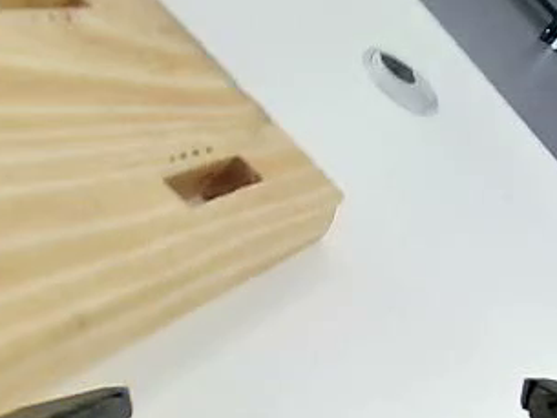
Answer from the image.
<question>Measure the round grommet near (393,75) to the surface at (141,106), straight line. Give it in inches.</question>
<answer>8.2</answer>
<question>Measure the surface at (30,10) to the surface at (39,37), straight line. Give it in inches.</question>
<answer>1.1</answer>
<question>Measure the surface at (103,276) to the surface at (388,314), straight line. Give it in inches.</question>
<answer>4.7</answer>
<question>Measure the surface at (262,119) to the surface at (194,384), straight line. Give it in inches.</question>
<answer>4.4</answer>
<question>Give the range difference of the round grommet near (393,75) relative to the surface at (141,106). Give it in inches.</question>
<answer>6.5</answer>
